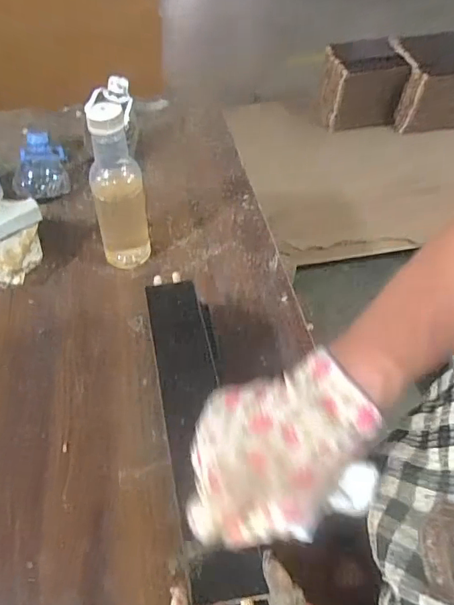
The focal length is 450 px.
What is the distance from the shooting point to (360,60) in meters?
1.937

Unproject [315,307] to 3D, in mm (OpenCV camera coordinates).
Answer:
(291, 20, 1607)

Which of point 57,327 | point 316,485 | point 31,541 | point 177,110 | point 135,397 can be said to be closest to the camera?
point 316,485

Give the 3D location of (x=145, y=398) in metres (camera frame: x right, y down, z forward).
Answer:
(-0.093, 0.107, 0.488)

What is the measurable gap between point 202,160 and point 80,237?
0.278 meters

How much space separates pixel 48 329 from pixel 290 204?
4.078 feet

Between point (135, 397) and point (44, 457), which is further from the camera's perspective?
point (135, 397)

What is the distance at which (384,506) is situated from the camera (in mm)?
282

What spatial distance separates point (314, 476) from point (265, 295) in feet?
1.172

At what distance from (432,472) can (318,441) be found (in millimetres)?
76

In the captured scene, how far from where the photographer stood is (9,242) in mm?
542

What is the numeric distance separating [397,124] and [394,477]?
202.6 centimetres

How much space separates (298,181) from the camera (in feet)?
5.792

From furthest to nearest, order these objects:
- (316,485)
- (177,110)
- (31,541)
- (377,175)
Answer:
(377,175), (177,110), (31,541), (316,485)

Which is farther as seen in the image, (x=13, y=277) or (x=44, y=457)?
(x=13, y=277)

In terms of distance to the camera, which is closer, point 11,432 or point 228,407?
point 228,407

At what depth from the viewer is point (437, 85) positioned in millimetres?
1836

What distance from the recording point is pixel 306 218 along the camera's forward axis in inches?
65.59

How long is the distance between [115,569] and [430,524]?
0.890 feet

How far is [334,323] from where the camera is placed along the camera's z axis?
1.586 metres

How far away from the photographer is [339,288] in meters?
1.623

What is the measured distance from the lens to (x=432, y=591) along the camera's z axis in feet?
0.741

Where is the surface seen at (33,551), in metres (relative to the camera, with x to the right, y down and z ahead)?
(-0.176, 0.225, 0.380)
